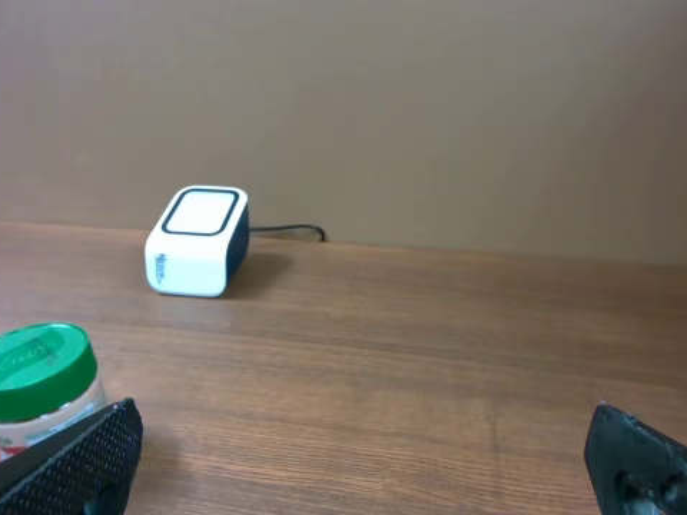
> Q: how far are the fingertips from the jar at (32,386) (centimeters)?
24.1 centimeters
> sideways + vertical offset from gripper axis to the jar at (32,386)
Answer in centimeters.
18.1 centimeters left and 9.8 centimeters down
